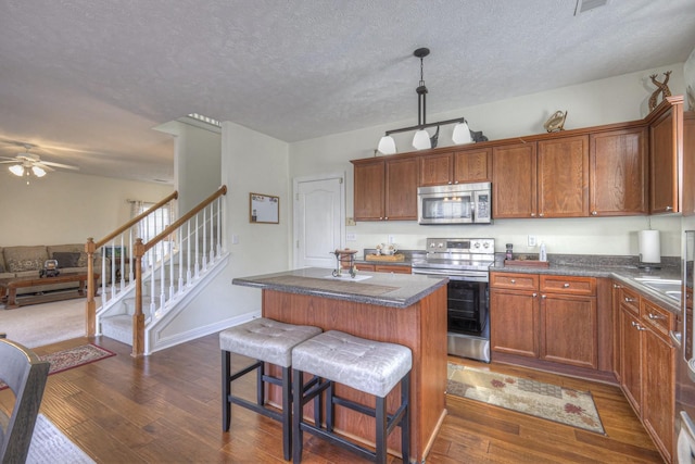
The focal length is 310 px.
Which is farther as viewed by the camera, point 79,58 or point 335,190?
point 335,190

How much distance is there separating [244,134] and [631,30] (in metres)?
4.12

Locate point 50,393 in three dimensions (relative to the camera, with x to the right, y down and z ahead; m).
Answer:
(-2.32, 1.27, 2.44)

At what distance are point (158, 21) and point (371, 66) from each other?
5.40 ft

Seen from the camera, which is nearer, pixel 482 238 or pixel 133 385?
pixel 133 385

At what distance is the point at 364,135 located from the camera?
14.6 ft

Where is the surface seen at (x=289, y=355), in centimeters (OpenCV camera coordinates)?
(-31, 67, 168)

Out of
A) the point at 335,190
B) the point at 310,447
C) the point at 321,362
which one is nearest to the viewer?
the point at 321,362

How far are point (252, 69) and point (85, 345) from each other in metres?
3.49

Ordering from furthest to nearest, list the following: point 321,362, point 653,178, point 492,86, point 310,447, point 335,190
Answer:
point 335,190, point 492,86, point 653,178, point 310,447, point 321,362

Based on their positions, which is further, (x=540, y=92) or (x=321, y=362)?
(x=540, y=92)

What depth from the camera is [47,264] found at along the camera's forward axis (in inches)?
226

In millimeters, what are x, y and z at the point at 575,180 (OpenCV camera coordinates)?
(2116, -475, 2902)

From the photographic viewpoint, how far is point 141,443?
6.15ft

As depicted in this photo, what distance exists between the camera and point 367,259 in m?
3.94

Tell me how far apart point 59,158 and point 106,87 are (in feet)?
14.1

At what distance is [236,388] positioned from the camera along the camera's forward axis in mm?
2500

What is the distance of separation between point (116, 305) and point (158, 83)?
283 centimetres

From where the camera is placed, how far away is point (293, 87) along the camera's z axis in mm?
3172

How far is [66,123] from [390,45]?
14.5 ft

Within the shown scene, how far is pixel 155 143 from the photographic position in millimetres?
5125

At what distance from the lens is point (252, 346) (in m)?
1.78

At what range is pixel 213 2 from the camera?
1991 millimetres
